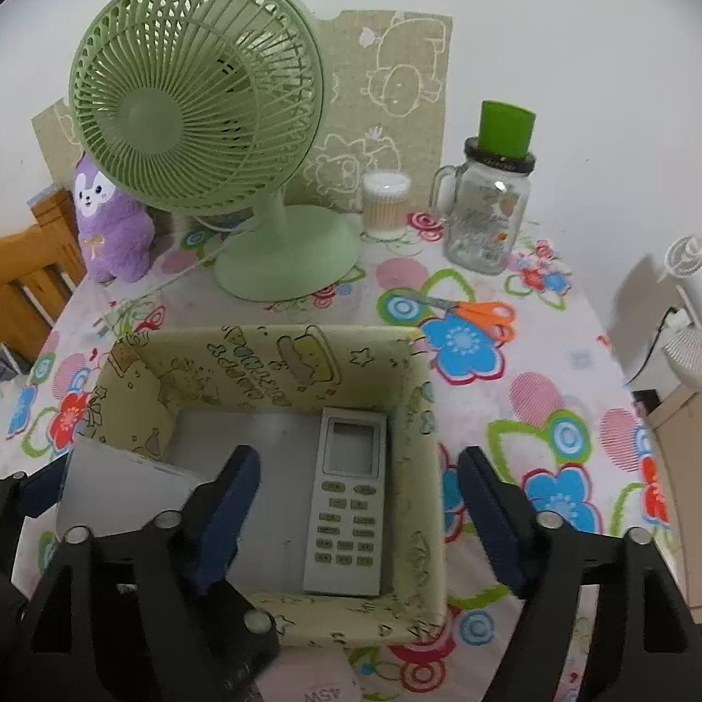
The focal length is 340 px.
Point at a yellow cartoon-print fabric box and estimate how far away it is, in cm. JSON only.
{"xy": [271, 367], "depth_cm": 20.1}
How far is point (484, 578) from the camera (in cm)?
18.2
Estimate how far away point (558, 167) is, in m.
0.36
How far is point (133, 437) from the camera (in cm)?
18.6
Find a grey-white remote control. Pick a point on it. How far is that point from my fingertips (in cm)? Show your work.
Where the fingertips would meet: pixel (360, 457), depth ≈ 12.9 cm
Grey-white remote control: pixel (348, 499), depth ≈ 19.3 cm
Ahead = object depth - fingertip depth = 19.3 - 12.9 = 6.4 cm
Right of the fingertips ≈ -0.7 cm
Down from the fingertips ≈ 4.5 cm
Total distance = sqrt(ahead^2 + right^2 + down^2) = sqrt(6.4^2 + (-0.7)^2 + 4.5^2) = 7.9 cm
